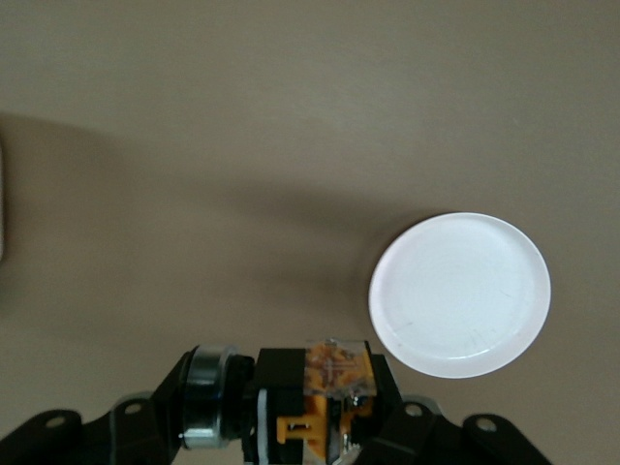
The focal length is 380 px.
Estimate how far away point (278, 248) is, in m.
0.41
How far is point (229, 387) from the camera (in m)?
0.12
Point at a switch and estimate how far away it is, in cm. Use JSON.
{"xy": [320, 397], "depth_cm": 11.7}
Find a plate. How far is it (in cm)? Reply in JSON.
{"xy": [460, 295], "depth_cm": 40.5}
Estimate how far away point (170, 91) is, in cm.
38.9
